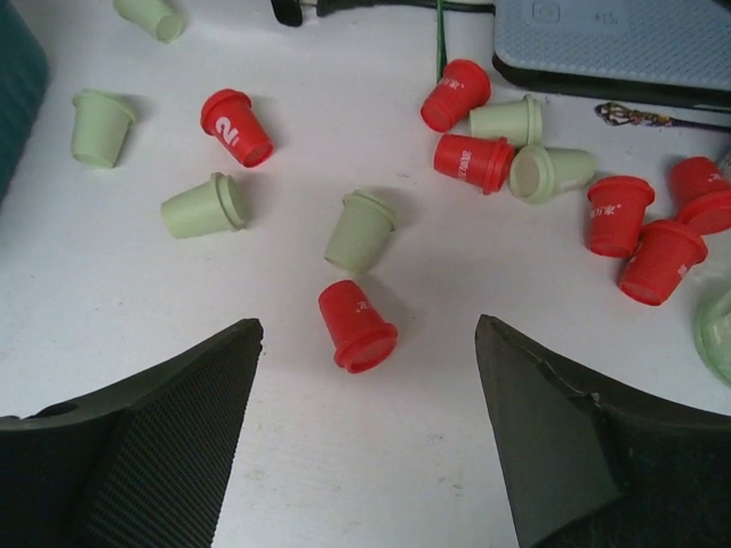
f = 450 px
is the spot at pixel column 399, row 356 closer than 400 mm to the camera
yep

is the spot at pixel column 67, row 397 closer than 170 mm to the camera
nope

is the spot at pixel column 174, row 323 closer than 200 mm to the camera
nope

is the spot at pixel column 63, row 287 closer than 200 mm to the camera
nope

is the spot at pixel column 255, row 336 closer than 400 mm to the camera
yep

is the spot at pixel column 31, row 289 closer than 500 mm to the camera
yep

